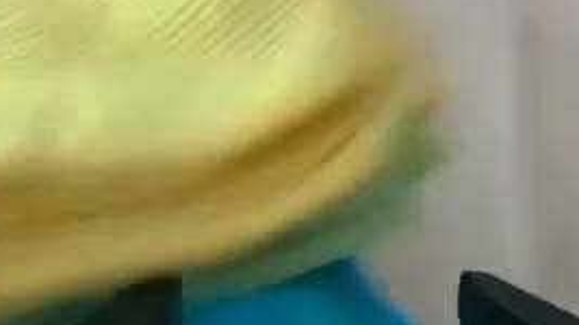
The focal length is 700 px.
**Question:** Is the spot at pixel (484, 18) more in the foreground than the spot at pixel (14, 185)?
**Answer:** No

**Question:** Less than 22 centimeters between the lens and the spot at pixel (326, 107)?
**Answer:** Yes

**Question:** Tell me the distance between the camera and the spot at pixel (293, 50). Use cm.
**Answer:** It's 11.4 centimeters away.

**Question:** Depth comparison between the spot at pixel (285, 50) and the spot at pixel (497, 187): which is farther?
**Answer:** It would be the spot at pixel (497, 187).

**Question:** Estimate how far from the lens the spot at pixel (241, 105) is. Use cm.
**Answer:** It's 10.8 centimeters away.

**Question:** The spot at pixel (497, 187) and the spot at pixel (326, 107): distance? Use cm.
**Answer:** Roughly 10.2 centimeters.

